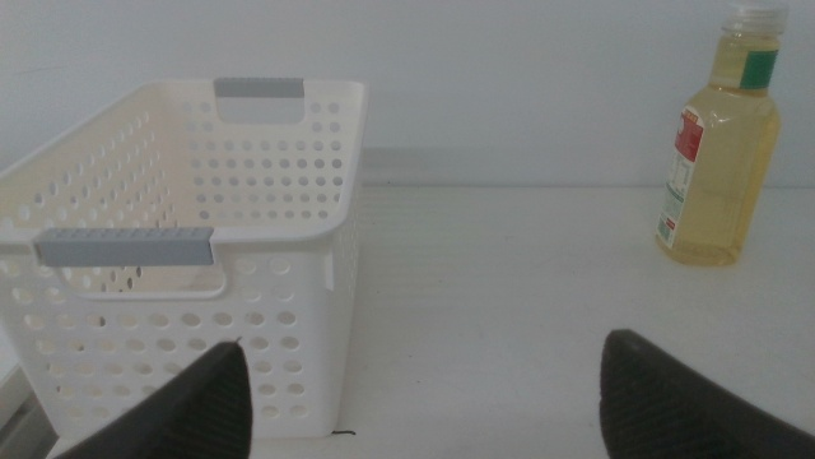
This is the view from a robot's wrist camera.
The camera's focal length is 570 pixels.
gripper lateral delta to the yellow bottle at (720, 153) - right: 23 cm
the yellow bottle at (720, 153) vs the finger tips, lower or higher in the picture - higher
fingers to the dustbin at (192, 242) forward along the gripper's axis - 12 cm
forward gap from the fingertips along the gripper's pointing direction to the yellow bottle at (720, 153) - 32 cm
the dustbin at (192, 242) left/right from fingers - left: 9 cm
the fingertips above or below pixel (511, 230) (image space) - below
